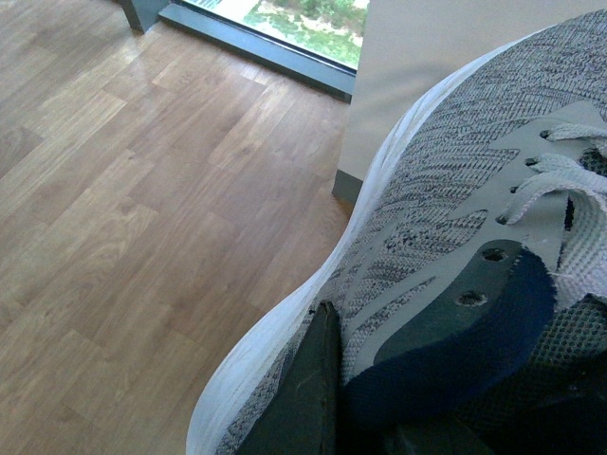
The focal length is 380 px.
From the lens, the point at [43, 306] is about 82 centimetres away.
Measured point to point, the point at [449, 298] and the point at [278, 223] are 86 centimetres apart.
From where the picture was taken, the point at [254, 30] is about 116 centimetres away.
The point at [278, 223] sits 92 centimetres from the camera.
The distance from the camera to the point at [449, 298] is 7 centimetres.
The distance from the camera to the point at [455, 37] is 47 centimetres.
